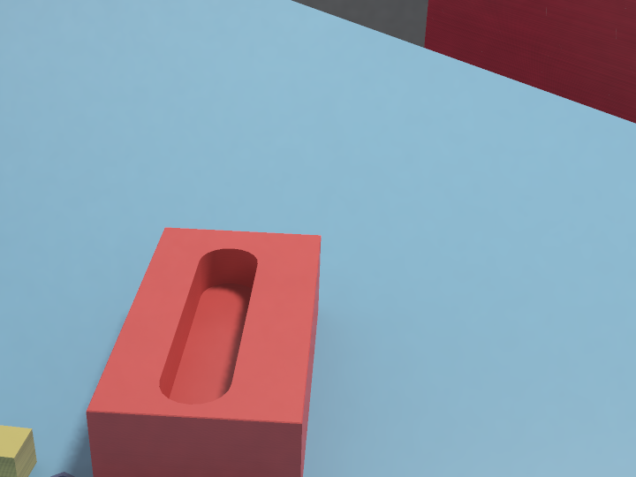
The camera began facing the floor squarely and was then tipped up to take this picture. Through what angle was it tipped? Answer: 62°
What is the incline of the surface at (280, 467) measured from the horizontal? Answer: 90°
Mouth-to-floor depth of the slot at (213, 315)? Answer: 3cm
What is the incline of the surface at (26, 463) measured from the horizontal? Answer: 90°
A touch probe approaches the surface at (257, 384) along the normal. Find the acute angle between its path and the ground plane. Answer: 90°
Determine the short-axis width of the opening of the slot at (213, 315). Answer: 4cm
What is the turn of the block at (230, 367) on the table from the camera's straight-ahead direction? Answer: 2°
